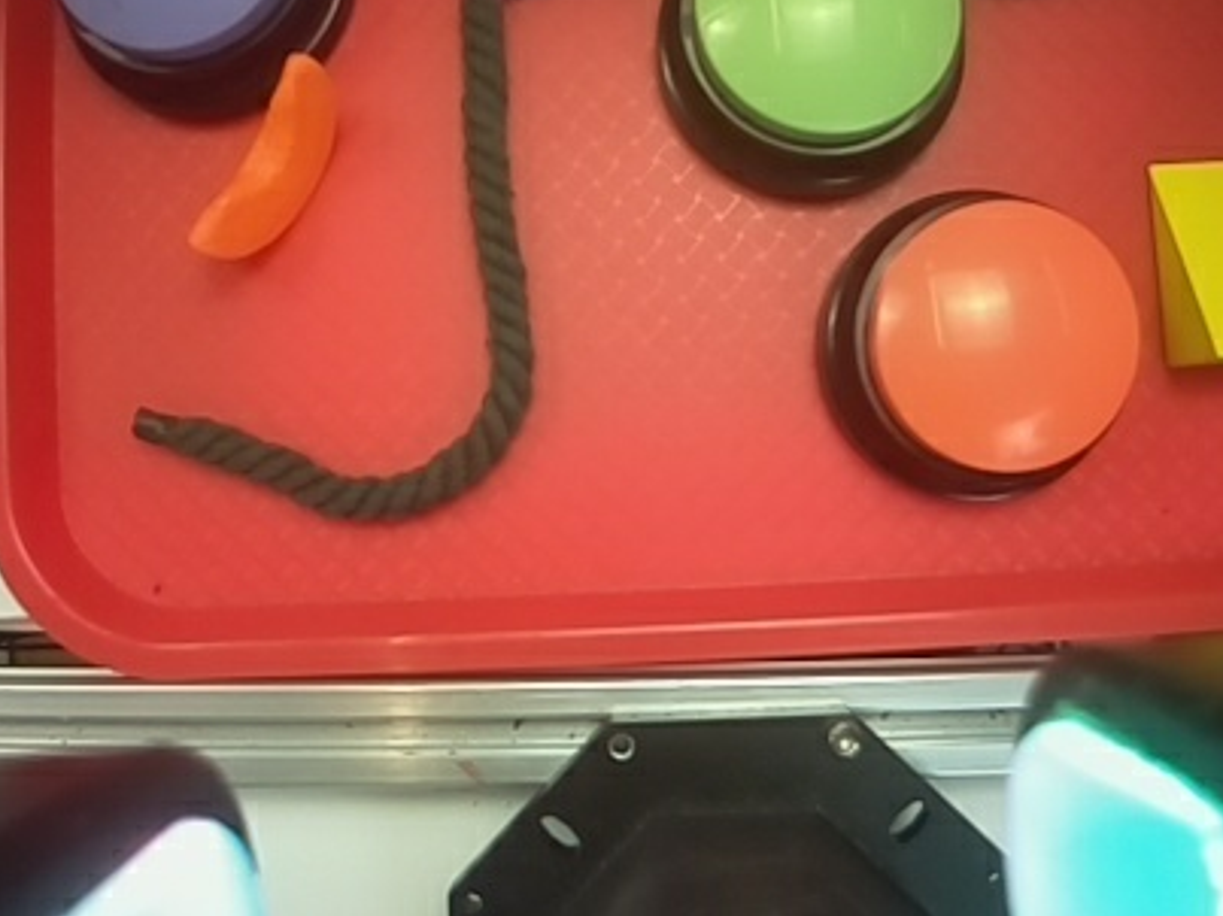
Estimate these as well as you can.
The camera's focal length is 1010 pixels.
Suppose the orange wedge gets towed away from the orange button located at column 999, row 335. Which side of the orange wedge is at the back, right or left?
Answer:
right
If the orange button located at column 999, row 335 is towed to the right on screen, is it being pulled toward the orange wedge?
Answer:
no
